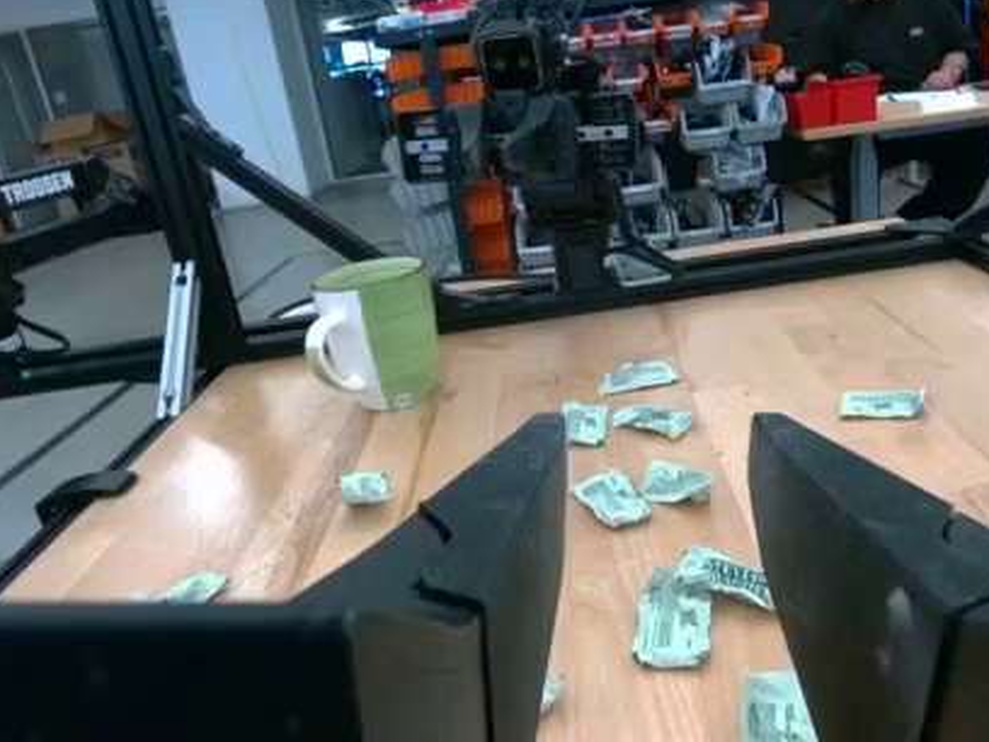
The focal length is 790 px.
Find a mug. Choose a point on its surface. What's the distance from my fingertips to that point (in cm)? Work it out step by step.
Where the fingertips would meet: pixel (655, 445), depth: about 10.9 cm
Mug: pixel (376, 330), depth: about 56.9 cm
Forward = object depth - fingertip depth = 56.9 - 10.9 = 46.0 cm
Right of the fingertips: about -15.7 cm
Down from the fingertips: about -0.5 cm
Straight-line distance = sqrt(forward^2 + right^2 + down^2) = sqrt(46.0^2 + (-15.7)^2 + (-0.5)^2) = 48.6 cm
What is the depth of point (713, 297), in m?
0.758
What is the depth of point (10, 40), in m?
4.717
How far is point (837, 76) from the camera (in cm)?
231.2
